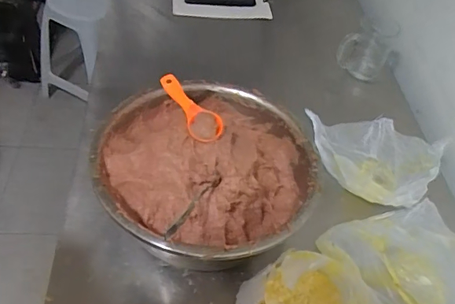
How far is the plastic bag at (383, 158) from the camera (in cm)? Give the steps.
Edges: (304, 111), (440, 167)
Physical size: about 23.7 cm
Size in the image = sqrt((440 - 304)^2 + (167 - 111)^2) = 147 px
Focal length: about 440 px
Distance from the camera = focal length * physical size / size in the image = 440 * 23.7 / 147 = 70.9 cm
